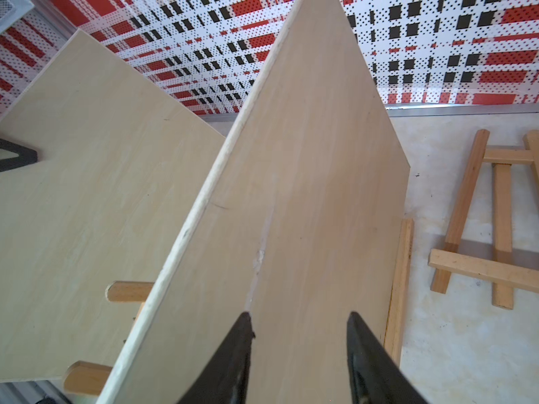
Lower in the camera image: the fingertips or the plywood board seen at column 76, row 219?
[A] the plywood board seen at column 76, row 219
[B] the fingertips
B
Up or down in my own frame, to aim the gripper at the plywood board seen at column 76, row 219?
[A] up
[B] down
B
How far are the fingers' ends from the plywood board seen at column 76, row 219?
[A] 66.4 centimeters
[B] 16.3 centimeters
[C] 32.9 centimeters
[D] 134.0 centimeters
C
